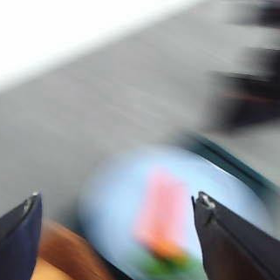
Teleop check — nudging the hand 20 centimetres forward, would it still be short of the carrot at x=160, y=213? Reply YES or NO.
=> YES
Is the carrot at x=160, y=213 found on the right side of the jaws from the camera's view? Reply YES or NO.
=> YES
